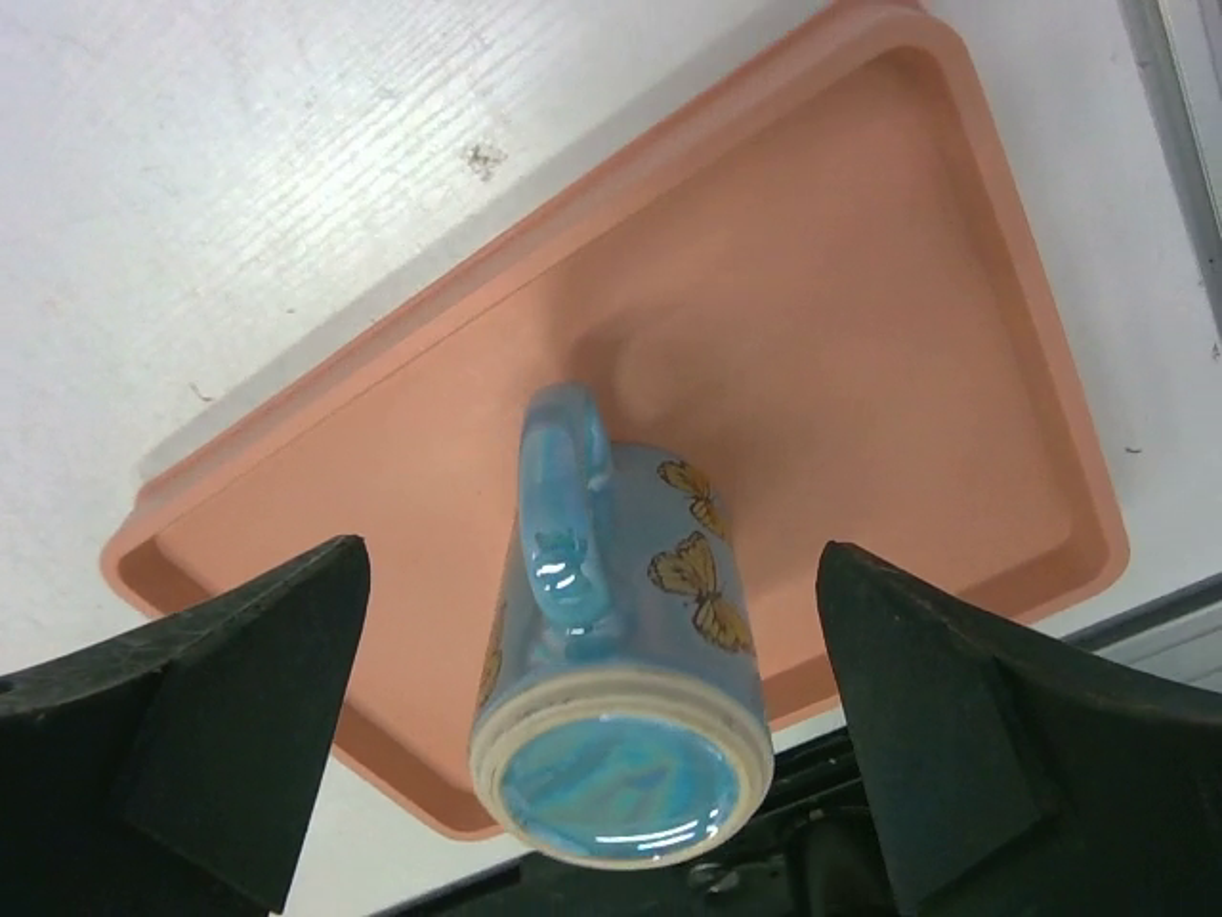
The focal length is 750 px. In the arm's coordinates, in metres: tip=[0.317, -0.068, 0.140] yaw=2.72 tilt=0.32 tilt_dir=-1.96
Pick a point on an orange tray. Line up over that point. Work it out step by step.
Orange tray: pixel (795, 295)
Going straight down, the gripper lands at: (601, 323)
Error right in the image ≈ 0.064 m
Error up in the image ≈ 0.010 m
Image right, in the arm's axes = (cos(yaw), sin(yaw)) = (cos(2.72), sin(2.72)) = (-0.912, 0.409)
Image up, in the arm's axes = (-sin(yaw), cos(yaw)) = (-0.409, -0.912)
Move = error right × image right + error up × image up = 0.064 × (-0.912, 0.409) + 0.010 × (-0.409, -0.912) = (-0.062, 0.017) m
Target = tip + move = (0.317, -0.068) + (-0.062, 0.017) = (0.255, -0.051) m
Distance to move = √((-0.062)² + 0.017²) = 0.064 m
Lined up to begin with (within 0.02 m)? 0.064 ≥ 0.02, so no
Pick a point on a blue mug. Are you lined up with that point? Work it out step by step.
Blue mug: pixel (621, 740)
Going straight down, the gripper lands at: (601, 323)
Error right in the image ≈ 0.007 m
Error up in the image ≈ -0.068 m
Image right, in the arm's axes = (cos(yaw), sin(yaw)) = (cos(2.72), sin(2.72)) = (-0.912, 0.409)
Image up, in the arm's axes = (-sin(yaw), cos(yaw)) = (-0.409, -0.912)
Move = error right × image right + error up × image up = 0.007 × (-0.912, 0.409) + (-0.068) × (-0.409, -0.912) = (0.021, 0.065) m
Target = tip + move = (0.317, -0.068) + (0.021, 0.065) = (0.338, -0.003) m
Distance to move = √(0.021² + 0.065²) = 0.068 m
Lined up (within 0.02 m)? 0.068 ≥ 0.02, so no
